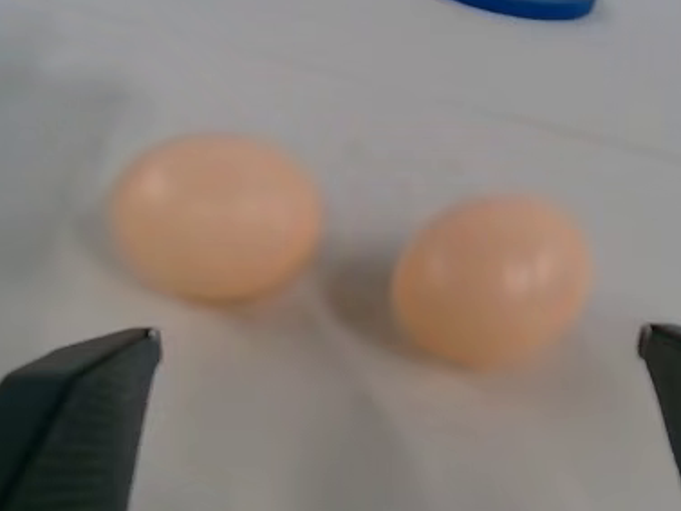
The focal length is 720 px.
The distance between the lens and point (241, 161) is 183 millimetres.
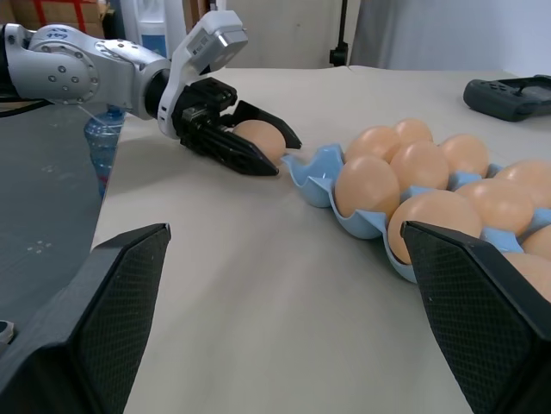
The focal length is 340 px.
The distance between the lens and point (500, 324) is 62 millimetres.
